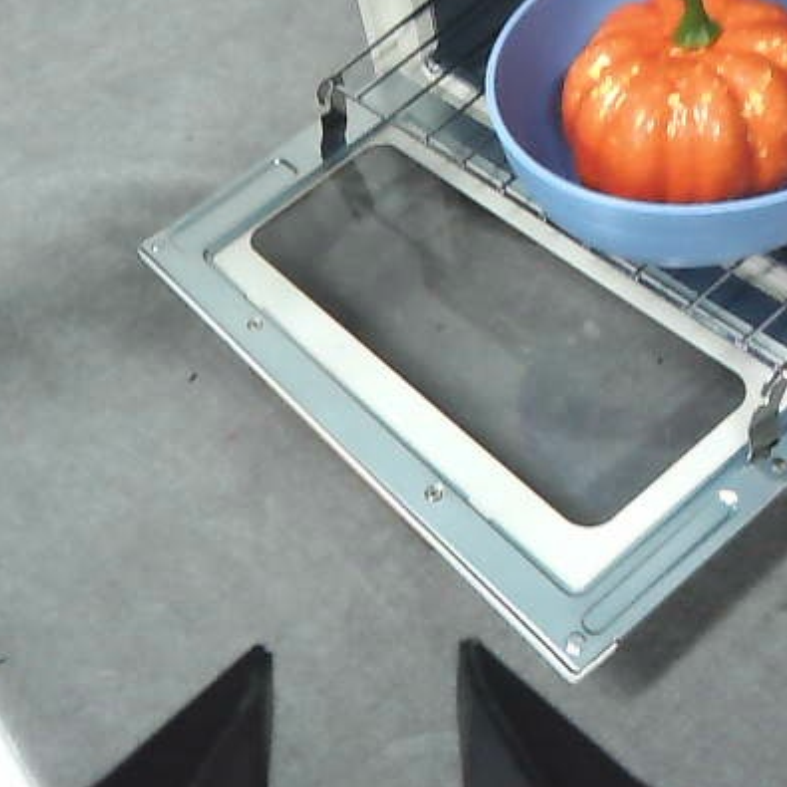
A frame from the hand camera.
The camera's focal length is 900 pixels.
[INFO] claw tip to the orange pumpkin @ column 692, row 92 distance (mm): 233
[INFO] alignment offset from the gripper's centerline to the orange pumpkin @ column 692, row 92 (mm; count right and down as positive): [101, -76]
